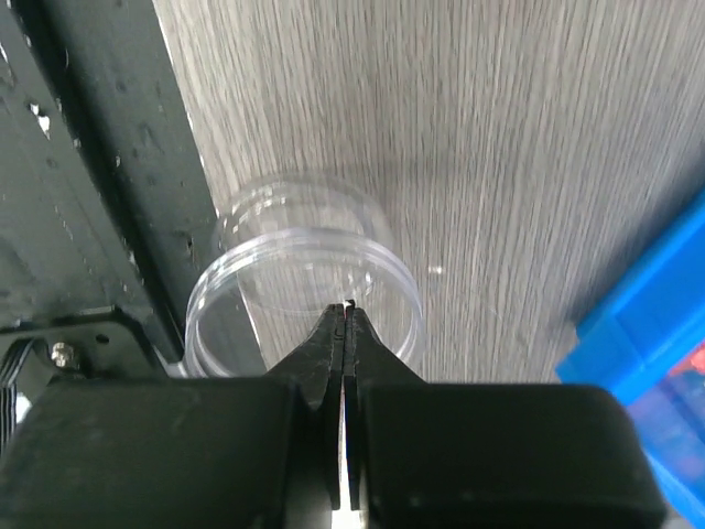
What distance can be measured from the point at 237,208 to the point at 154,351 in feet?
0.327

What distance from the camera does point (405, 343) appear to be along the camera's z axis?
239mm

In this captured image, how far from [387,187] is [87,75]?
120 millimetres

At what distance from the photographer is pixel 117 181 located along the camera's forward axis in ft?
0.592

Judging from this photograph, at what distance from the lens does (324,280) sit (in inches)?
8.24

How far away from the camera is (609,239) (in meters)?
0.211

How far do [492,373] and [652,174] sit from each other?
13.8cm

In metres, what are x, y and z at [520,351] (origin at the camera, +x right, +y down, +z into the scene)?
(0.098, 0.051, 0.254)

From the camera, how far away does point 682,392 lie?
0.243m

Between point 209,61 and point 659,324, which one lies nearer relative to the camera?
point 209,61

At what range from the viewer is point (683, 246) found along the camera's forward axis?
18.1cm

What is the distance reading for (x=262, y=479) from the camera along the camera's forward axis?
0.032 metres

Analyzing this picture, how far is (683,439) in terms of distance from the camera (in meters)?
0.205

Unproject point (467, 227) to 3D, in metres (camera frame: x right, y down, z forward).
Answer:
(0.052, -0.017, 0.199)

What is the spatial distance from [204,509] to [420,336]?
213 mm

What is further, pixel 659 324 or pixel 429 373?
pixel 429 373
